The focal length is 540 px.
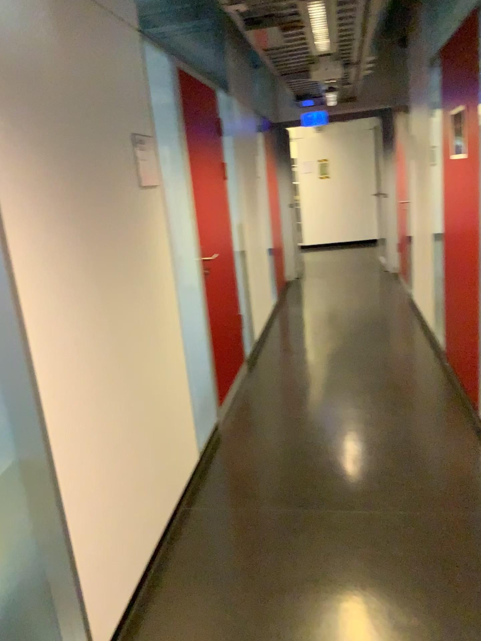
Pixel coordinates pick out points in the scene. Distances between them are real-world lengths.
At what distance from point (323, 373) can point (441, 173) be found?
63.8 inches

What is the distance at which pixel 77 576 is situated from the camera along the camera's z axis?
5.25ft

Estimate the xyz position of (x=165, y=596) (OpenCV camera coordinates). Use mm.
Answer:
(-275, 1052, 1991)

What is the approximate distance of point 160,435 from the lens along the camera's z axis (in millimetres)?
2375

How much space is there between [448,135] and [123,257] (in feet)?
6.54

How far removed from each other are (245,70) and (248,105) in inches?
11.7

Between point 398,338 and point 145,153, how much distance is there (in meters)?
3.00

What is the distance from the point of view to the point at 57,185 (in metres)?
1.62

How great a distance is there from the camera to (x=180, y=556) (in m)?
2.19

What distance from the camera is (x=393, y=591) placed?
1.89 metres

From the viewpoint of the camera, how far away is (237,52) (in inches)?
179

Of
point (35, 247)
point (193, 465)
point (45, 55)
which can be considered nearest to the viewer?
point (35, 247)

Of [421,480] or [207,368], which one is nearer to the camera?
[421,480]

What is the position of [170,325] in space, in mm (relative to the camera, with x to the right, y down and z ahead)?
(-337, 59, 2611)

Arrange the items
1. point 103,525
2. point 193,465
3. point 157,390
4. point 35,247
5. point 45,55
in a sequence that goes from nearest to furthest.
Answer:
point 35,247 → point 45,55 → point 103,525 → point 157,390 → point 193,465

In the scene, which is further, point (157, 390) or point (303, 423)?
point (303, 423)

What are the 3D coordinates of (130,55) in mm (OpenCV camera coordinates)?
(-465, -1101, 2279)

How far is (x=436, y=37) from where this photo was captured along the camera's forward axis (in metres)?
3.61

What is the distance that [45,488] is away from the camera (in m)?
1.51

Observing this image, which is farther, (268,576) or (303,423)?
(303,423)

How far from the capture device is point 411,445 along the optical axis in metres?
2.85

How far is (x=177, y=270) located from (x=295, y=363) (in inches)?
69.6

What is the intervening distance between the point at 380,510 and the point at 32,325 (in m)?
1.70
